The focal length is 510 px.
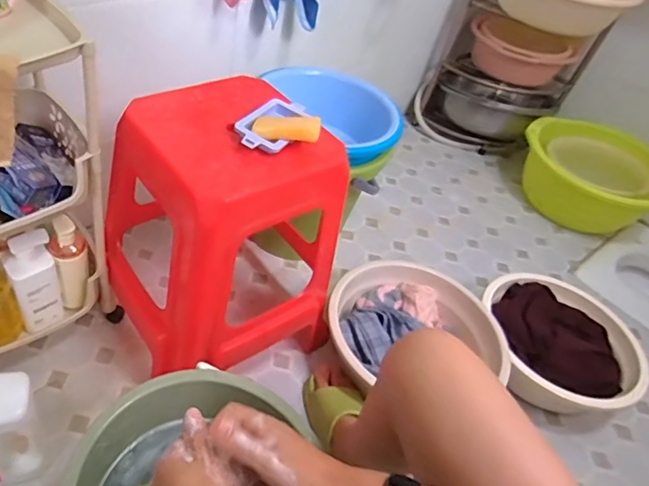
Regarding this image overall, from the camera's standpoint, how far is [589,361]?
113.5 centimetres

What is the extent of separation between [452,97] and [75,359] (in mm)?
1338

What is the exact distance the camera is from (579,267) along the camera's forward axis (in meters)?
1.533

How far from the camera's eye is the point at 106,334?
989mm

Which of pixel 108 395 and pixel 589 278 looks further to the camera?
pixel 589 278

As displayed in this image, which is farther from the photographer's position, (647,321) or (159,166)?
(647,321)

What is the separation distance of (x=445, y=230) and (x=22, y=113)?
3.613 feet

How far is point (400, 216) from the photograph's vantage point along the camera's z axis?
1472 mm

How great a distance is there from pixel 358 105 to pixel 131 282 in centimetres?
68.3

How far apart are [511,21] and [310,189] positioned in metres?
1.104

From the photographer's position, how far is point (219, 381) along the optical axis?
2.260 ft

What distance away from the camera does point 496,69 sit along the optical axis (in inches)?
66.52

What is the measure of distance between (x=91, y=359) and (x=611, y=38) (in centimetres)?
172.4

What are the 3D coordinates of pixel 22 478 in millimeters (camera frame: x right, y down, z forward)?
(-483, 377, 756)

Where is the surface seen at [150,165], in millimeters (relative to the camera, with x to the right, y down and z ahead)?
(-265, -117, 730)

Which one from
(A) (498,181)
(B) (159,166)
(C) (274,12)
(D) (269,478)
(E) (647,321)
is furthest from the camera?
(A) (498,181)

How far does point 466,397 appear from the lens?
0.519 meters

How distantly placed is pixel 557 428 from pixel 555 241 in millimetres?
600

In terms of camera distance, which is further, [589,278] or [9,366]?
[589,278]

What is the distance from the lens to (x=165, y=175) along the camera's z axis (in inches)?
28.08

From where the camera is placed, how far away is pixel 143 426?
0.701m

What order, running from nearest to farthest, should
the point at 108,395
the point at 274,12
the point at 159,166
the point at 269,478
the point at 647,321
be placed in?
the point at 269,478, the point at 159,166, the point at 108,395, the point at 274,12, the point at 647,321

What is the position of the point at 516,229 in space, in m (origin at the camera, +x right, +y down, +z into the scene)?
(0.519, -0.042, 1.556)
